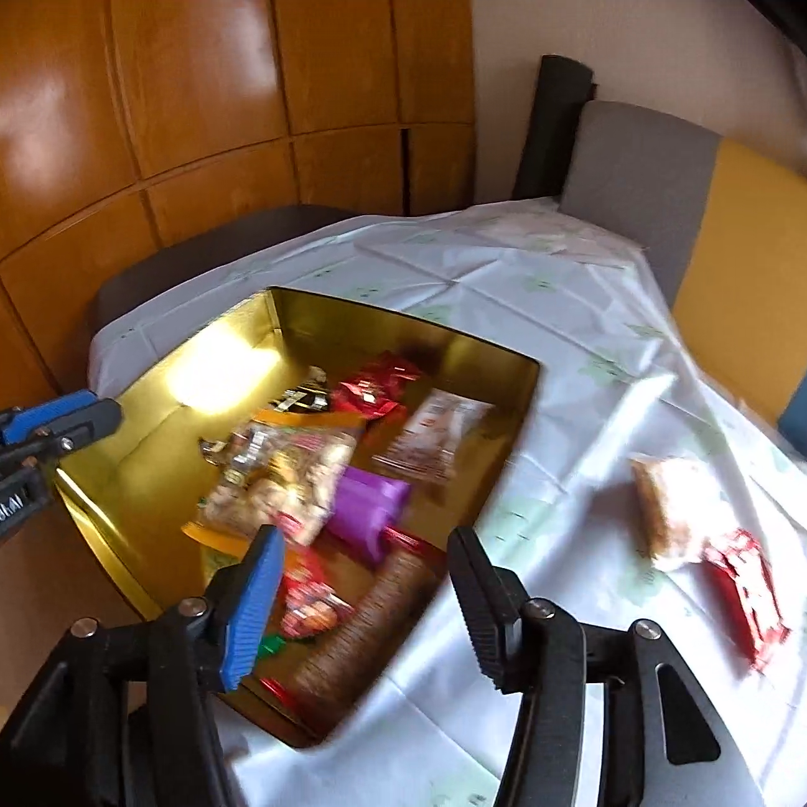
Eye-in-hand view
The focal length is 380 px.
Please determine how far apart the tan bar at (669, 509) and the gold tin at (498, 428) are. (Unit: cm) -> 14.1 centimetres
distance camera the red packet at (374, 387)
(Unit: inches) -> 11.3 inches
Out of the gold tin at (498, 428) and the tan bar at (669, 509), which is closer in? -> the tan bar
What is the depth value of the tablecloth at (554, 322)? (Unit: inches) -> 14.2 inches
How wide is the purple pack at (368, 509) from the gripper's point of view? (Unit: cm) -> 3.3 centimetres
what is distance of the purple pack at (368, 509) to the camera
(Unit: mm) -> 201 millimetres
